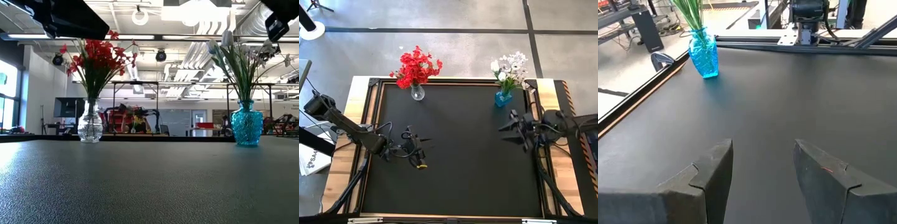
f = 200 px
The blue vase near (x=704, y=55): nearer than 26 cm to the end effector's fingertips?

nope

